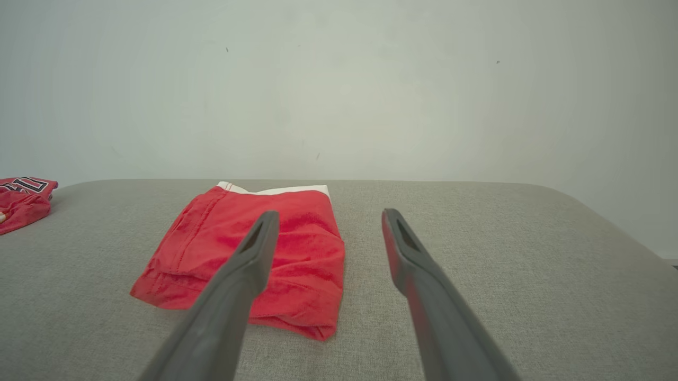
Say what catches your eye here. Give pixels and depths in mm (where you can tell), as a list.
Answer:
- jersey (24,201)
- folded garment (302,254): 241 mm

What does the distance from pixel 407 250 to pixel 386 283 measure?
6.80 inches

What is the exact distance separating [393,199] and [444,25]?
0.38 meters

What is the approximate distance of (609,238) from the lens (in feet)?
0.99

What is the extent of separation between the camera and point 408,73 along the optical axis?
0.54 m

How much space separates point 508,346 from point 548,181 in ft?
1.86

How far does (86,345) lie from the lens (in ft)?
0.69

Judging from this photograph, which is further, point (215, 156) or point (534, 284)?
point (215, 156)

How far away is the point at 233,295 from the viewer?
0.07m

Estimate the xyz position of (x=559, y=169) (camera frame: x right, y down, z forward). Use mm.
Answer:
(501, -92, 582)

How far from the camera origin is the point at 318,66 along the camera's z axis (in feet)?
1.83

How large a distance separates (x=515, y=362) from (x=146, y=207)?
49.7 centimetres

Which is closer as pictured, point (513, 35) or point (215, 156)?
point (513, 35)

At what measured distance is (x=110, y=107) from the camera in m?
0.66

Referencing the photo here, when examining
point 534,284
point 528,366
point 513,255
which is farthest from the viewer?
point 513,255

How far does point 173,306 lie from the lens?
0.675ft

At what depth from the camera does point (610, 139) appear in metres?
0.54

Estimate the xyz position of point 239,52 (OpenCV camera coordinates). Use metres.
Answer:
(-0.222, -0.347, 0.567)
